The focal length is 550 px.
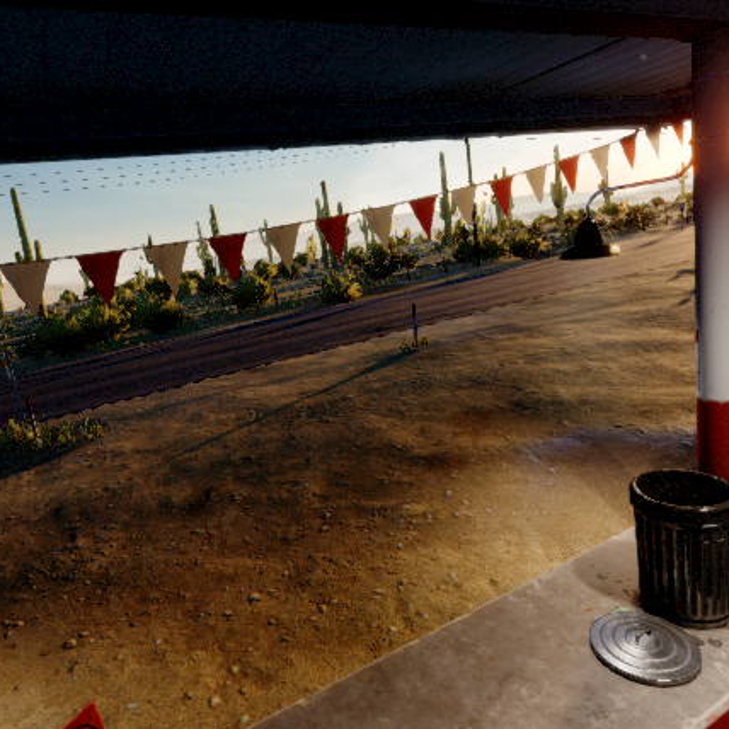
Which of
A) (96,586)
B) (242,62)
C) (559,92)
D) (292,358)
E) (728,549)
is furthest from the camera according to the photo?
(292,358)

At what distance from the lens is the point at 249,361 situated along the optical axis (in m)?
14.0

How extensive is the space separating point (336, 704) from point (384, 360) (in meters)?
9.32

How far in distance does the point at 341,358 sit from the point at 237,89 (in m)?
9.65

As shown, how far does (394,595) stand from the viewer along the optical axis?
191 inches

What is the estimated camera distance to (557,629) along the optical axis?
159 inches

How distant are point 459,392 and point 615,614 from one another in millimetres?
5920

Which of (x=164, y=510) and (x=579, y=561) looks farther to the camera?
(x=164, y=510)

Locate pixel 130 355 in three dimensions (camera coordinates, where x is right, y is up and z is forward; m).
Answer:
(-8.15, 0.33, 18.27)

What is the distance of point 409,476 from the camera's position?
6.97 metres

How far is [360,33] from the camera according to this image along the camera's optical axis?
3.26 m

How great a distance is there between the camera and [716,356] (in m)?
4.15

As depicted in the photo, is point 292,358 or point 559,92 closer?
point 559,92

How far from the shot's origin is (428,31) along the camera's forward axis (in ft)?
11.2

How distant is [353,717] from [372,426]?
17.4ft

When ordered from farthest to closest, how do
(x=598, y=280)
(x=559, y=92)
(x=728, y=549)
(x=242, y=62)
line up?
(x=598, y=280), (x=559, y=92), (x=728, y=549), (x=242, y=62)

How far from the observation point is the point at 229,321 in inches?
958

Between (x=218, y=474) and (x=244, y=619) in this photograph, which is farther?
(x=218, y=474)

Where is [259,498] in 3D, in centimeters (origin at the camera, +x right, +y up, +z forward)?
(-134, -167, 679)

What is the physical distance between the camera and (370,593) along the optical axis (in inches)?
192

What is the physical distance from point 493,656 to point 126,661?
9.29ft

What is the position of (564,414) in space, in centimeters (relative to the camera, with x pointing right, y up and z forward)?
(297, -75, 847)

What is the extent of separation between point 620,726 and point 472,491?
332 cm
